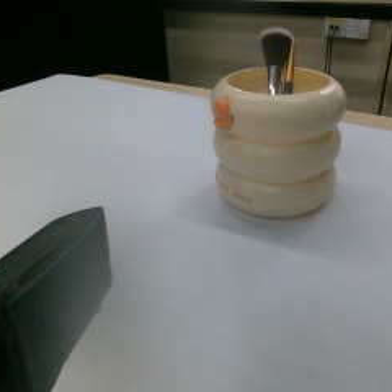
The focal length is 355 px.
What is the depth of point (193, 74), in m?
1.789
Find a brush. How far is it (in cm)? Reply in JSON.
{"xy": [276, 56], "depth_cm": 28.5}
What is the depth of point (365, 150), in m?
0.383
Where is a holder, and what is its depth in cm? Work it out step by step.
Location: (278, 152)
Endpoints: (214, 142), (340, 142)
Span in the image = 340 - 214 = 126 px
Actual span ≈ 9.5 cm
Depth = focal length * actual span / span in the image = 355 * 9.5 / 126 = 26.8 cm
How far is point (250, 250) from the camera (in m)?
0.253
